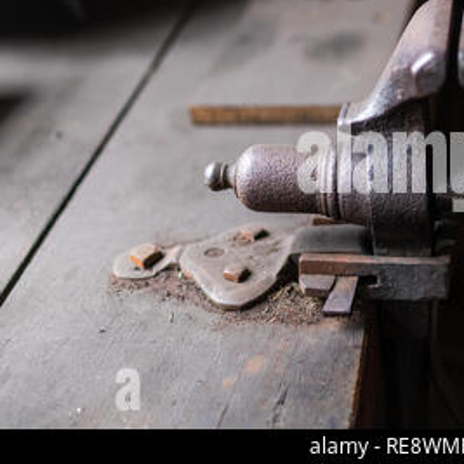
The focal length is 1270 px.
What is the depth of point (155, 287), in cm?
107.8
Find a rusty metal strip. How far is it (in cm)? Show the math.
Pixel: (263, 113)
Edge pixels: (190, 115), (338, 113)
Apparent size = √((338 - 190)² + (115 - 113)²) = 148 px
Physical size ≈ 15.2 cm
Depth = focal length · physical size / apparent size = 1270 · 15.2 / 148 = 130.4 cm
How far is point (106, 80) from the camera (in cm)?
142.7
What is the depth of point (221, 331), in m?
1.03
